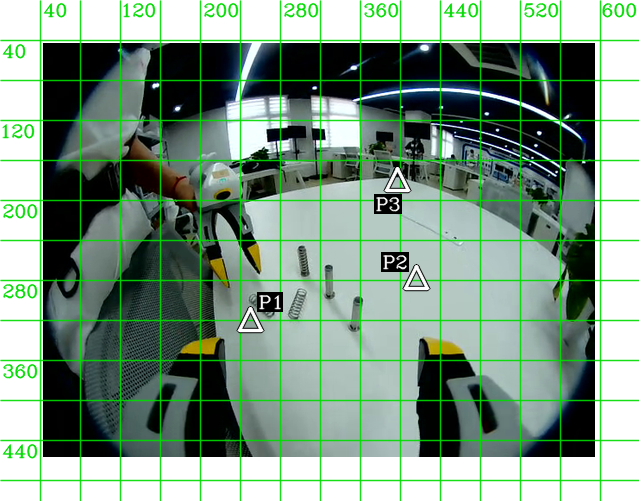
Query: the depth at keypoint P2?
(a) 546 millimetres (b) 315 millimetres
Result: (b) 315 millimetres
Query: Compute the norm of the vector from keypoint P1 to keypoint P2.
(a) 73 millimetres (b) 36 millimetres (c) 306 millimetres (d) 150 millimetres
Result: (c) 306 millimetres
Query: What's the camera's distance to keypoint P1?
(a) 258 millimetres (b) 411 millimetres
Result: (a) 258 millimetres
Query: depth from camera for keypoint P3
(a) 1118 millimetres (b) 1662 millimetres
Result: (a) 1118 millimetres
